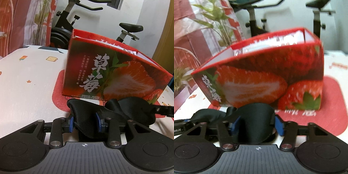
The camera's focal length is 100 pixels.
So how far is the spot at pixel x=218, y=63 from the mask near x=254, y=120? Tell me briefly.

About 4.8 inches, straight-line.

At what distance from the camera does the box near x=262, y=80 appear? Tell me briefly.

The box near x=262, y=80 sits about 6.6 inches away.

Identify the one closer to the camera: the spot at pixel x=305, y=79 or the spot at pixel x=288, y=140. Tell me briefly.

The spot at pixel x=288, y=140 is nearer.

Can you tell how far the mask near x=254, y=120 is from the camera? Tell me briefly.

Depth: 5.3 inches.

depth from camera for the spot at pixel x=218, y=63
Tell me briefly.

About 6.8 inches.

